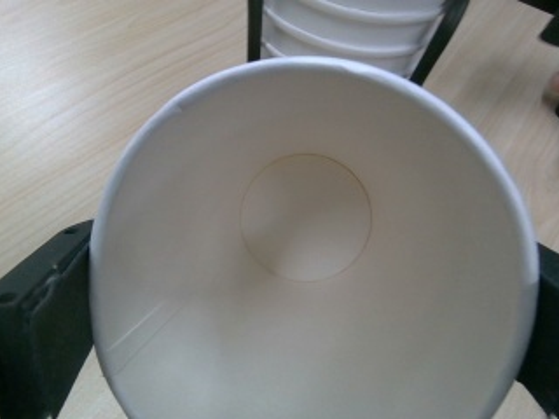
farthest of the spot at pixel x=413, y=341 and the spot at pixel x=526, y=252 ... the spot at pixel x=413, y=341
the spot at pixel x=84, y=330 ↔ the spot at pixel x=177, y=161 distance ... 39 millimeters
the spot at pixel x=37, y=60 vs the spot at pixel x=390, y=384 closest ... the spot at pixel x=390, y=384
camera-to-spot at pixel x=84, y=330 distance ... 72 millimeters
the spot at pixel x=77, y=75 observed depth ... 279 millimeters
the spot at pixel x=177, y=161 camera depth ... 81 millimeters
est. distance the spot at pixel x=413, y=341 to the spot at pixel x=37, y=60 ... 328 millimeters
